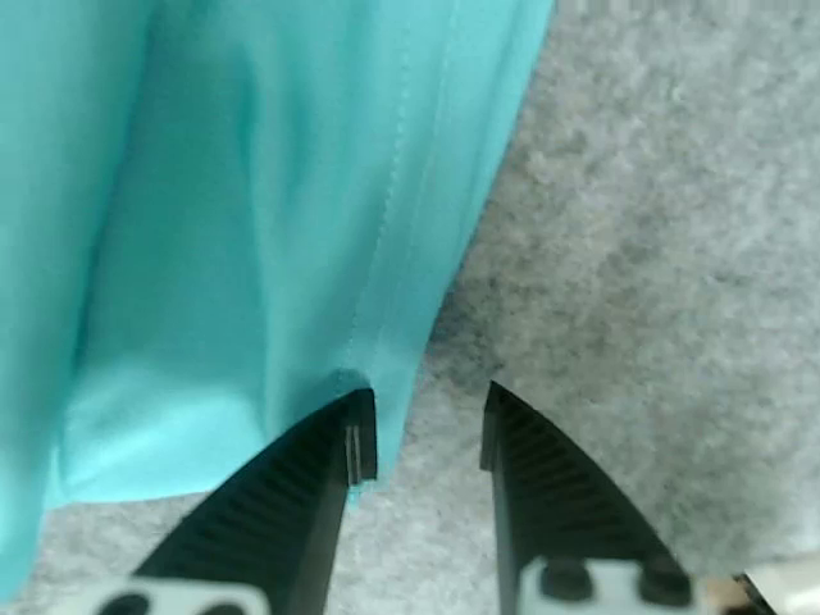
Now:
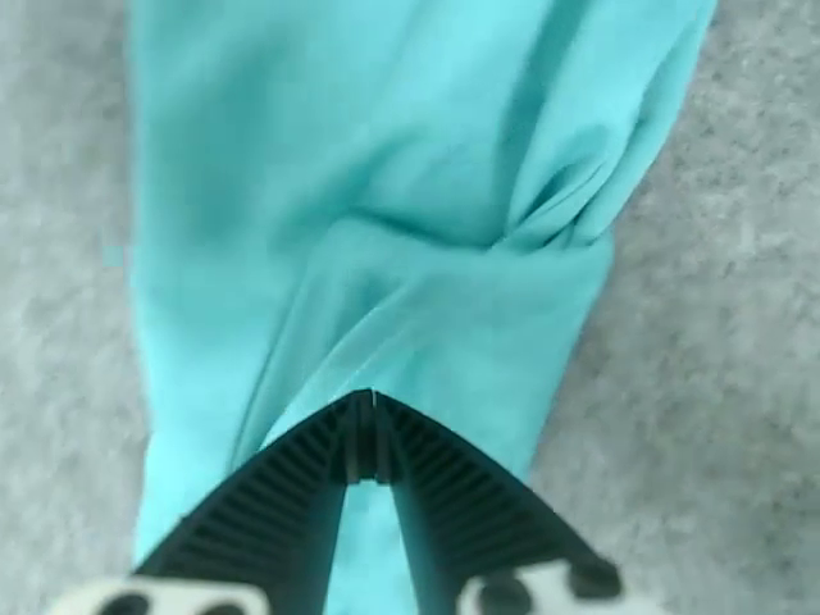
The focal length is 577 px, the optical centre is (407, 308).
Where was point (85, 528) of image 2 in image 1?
out of view
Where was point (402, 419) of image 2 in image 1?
moved
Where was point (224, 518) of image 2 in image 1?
on the gripper
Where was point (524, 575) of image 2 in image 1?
on the gripper
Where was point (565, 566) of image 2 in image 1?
on the gripper
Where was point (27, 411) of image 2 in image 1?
out of view
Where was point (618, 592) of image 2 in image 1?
on the gripper
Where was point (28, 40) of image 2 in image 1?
out of view
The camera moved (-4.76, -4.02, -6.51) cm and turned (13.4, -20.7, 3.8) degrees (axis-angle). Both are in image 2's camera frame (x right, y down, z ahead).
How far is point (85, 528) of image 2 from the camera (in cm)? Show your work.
Match in image 1: out of view, so can't triangulate
Estimated depth ≈ 21.4 cm
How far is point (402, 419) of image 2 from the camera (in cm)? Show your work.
Match in image 1: it moved, so can't triangulate
Estimated depth ≈ 12.1 cm
